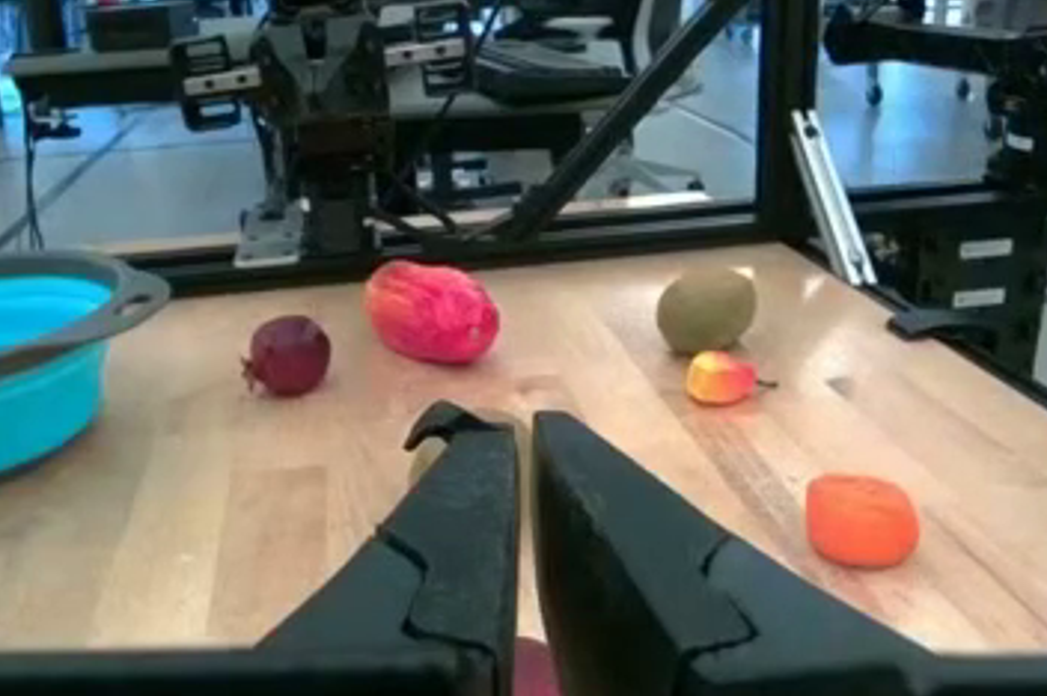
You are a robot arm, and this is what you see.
Need depth of the blue bowl at (34,307) from the camera.
[A] 586 millimeters [B] 274 millimeters [C] 128 millimeters [D] 1251 millimeters
A
Need depth of the red fruit at (290,352) from the camera.
[A] 4090 millimeters [B] 2109 millimeters [C] 561 millimeters [D] 1087 millimeters
C
Planning a pinch grasp: is the red fruit at (290,352) narrower than the 31 millimeters finger gap?
[A] No [B] Yes
A
